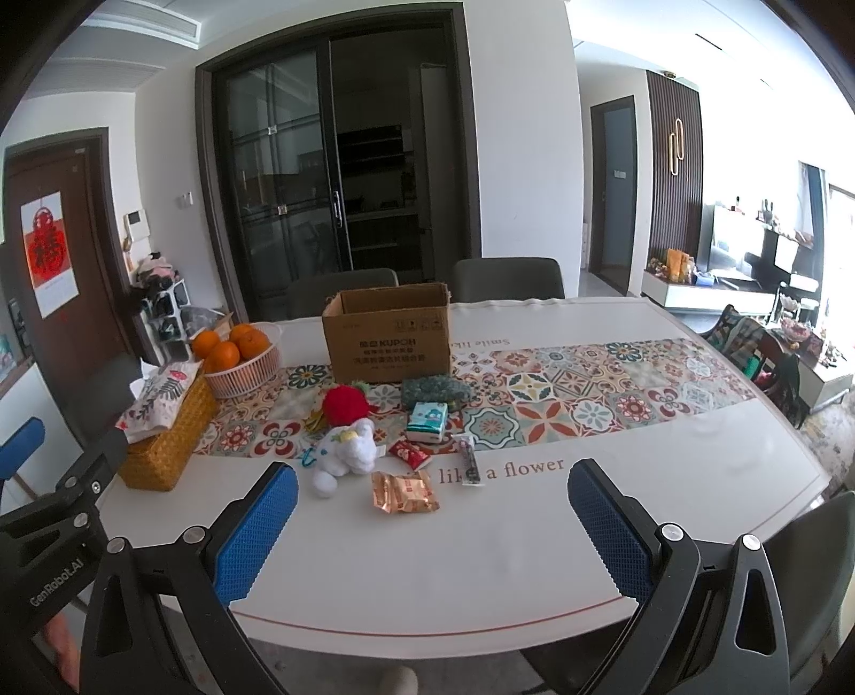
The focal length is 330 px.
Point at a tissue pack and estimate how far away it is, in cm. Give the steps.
Pixel: (426, 423)
Endpoints: (409, 419), (445, 424)
Apparent size = √((445 - 409)² + (424 - 419)²) = 36 px
Real size ≈ 5.8 cm
Depth = focal length × real size / apparent size = 330 × 5.8 / 36 = 53.2 cm
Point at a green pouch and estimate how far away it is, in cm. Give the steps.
Pixel: (436, 390)
Endpoints: (401, 393), (472, 392)
Apparent size = √((472 - 401)² + (393 - 392)²) = 71 px
Real size ≈ 12.6 cm
Depth = focal length × real size / apparent size = 330 × 12.6 / 71 = 58.6 cm
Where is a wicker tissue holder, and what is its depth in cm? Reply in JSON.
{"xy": [166, 428], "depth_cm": 37.1}
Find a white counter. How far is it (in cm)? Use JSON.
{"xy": [481, 567], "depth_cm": 32.4}
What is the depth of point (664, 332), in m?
0.750
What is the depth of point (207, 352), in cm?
66.9
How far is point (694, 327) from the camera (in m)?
2.227
